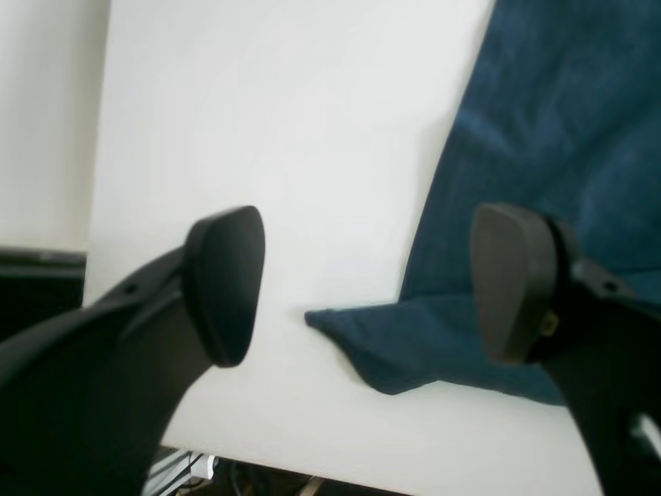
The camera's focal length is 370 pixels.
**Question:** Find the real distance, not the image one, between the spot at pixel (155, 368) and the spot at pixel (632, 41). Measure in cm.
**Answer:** about 26 cm

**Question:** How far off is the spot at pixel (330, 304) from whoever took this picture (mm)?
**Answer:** about 245 mm

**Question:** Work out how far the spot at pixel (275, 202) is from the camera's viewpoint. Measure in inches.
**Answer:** about 10 in

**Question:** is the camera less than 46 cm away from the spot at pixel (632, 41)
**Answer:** yes

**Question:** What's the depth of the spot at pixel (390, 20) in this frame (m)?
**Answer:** about 0.24 m

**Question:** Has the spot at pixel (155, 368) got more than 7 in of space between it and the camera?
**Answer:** no

